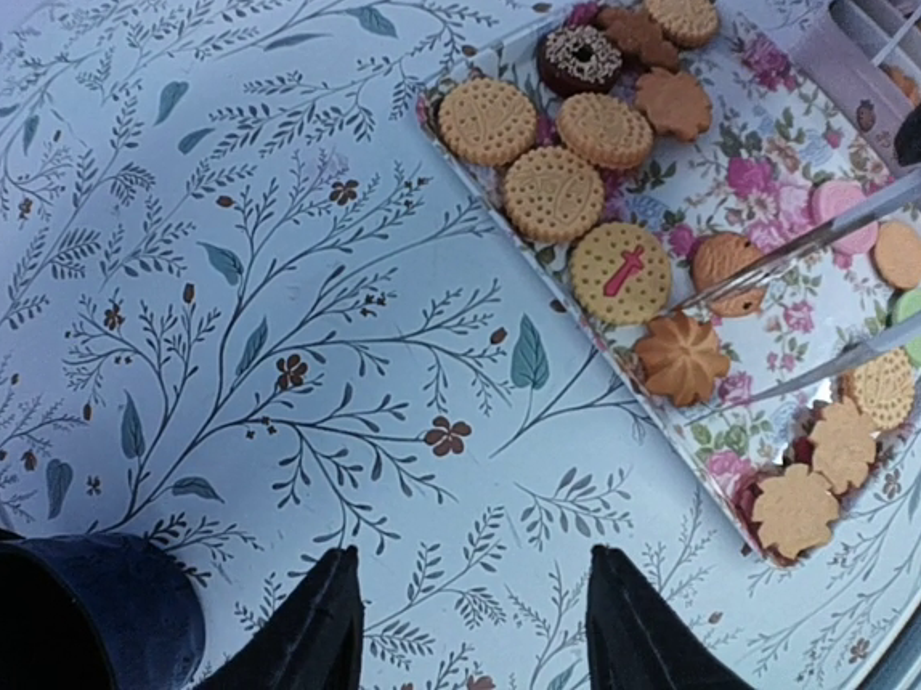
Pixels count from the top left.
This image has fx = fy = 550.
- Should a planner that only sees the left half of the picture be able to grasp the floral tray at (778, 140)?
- No
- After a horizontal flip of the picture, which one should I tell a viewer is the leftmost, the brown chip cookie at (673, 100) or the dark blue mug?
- The brown chip cookie
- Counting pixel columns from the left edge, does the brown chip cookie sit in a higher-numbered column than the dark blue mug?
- Yes
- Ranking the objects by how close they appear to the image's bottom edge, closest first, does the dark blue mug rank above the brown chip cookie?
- Yes
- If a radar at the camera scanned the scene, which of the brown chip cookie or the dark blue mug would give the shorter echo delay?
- The dark blue mug
